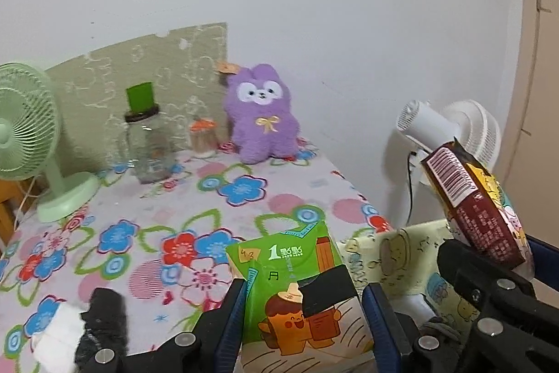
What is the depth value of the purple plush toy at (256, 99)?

20.1 in

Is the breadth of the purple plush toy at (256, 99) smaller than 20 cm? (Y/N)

Y

